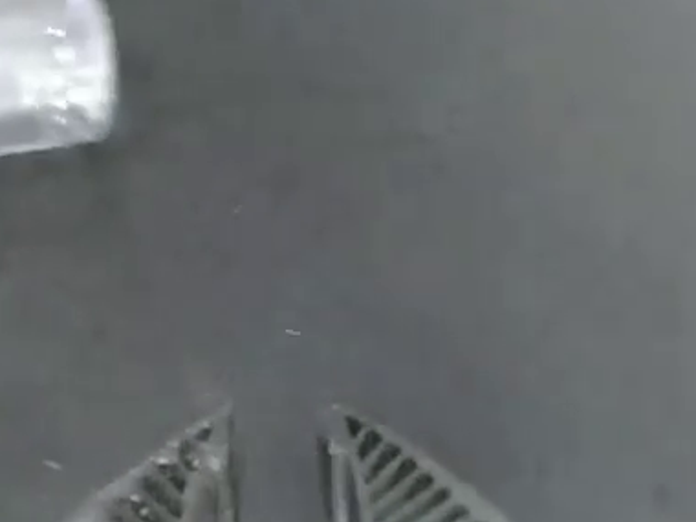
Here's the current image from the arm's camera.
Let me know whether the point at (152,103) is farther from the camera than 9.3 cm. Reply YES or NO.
YES
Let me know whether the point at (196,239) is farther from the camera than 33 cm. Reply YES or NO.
NO
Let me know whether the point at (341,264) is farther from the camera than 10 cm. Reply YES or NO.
YES
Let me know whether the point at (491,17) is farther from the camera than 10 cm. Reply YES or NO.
YES
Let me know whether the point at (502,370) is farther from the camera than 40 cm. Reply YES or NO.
NO
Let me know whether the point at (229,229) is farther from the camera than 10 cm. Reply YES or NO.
YES
